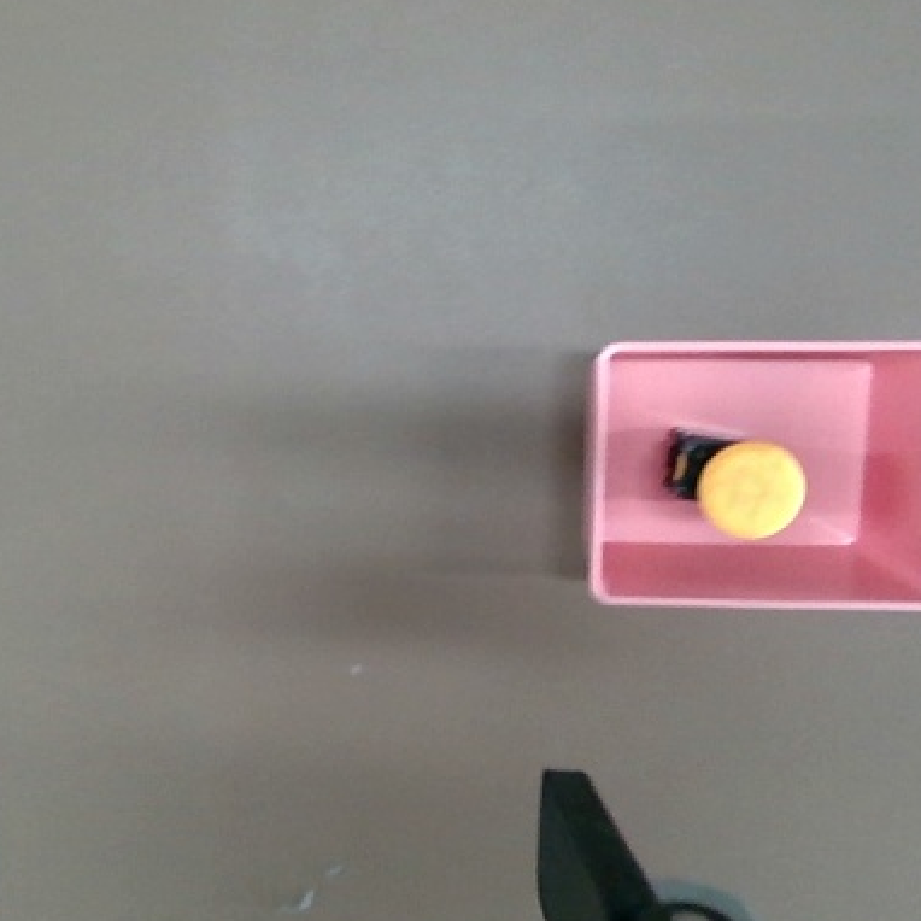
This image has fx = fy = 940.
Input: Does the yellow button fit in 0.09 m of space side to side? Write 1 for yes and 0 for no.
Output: 1
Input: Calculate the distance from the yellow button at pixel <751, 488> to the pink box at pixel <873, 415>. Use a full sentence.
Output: In the real scene, the yellow button at pixel <751, 488> and the pink box at pixel <873, 415> are separated by 0.120 m, point to point.
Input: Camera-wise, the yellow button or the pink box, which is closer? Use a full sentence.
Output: The yellow button and the pink box differ in depth, and the closer of them is the yellow button.
